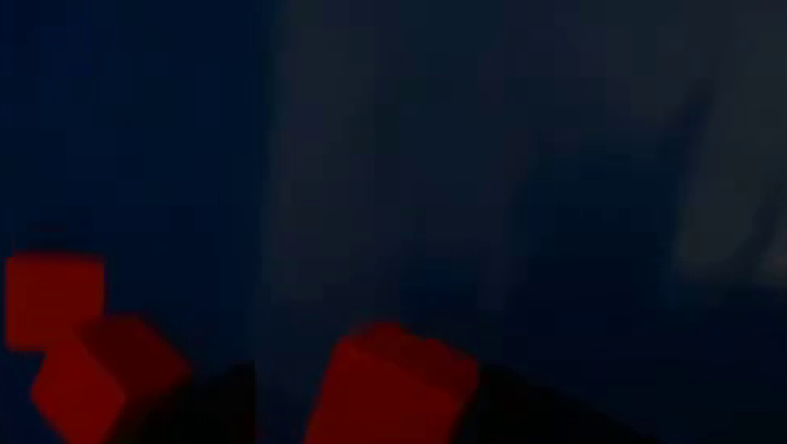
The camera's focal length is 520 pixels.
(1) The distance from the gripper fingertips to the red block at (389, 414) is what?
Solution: 0.7 centimetres
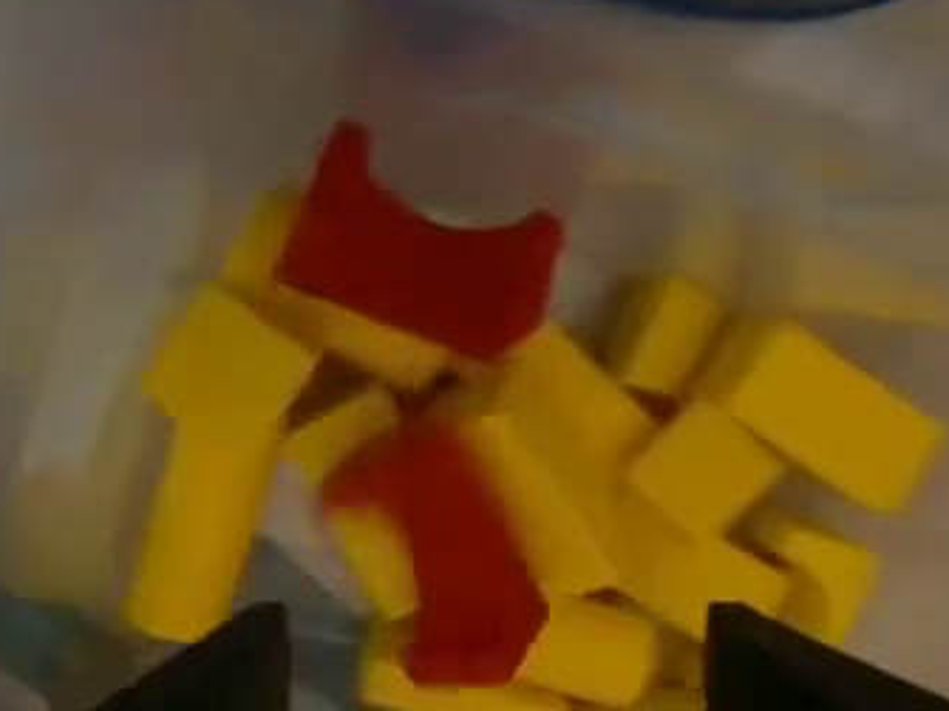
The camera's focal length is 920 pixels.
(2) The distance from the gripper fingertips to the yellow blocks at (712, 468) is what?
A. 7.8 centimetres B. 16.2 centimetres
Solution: B
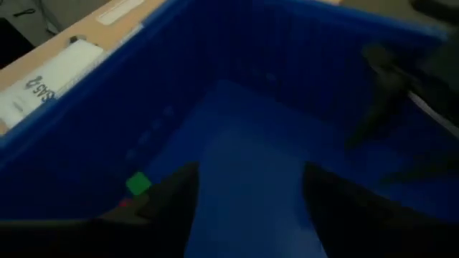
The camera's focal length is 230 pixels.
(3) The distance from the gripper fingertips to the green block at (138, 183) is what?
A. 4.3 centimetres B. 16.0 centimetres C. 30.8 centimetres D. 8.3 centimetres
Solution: C
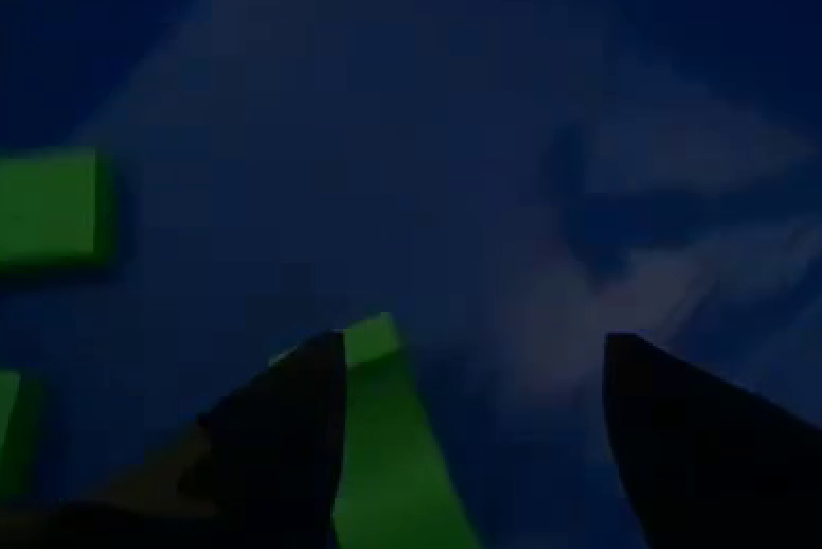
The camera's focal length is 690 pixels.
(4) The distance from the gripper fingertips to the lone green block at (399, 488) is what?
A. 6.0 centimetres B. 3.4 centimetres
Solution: A
